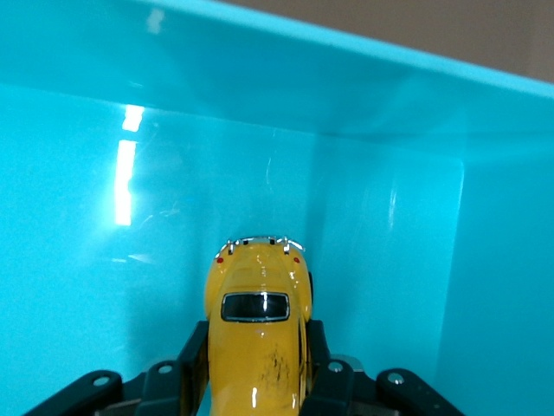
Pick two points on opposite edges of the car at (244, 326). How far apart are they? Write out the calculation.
True size ≈ 3.8 cm
Endpoints: (209, 326), (305, 326)
Size in pixels = 305 - 209 = 96 px
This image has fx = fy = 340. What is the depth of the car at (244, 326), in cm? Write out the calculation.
Depth = focal length * true size / size in pixels = 340 * 3.8 / 96 = 13.5 cm
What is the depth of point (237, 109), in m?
0.162
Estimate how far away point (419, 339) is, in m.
0.224
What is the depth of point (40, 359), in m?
0.173
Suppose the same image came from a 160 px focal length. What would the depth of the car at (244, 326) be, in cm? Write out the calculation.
Depth = focal length * true size / size in pixels = 160 * 3.8 / 96 = 6.3 cm
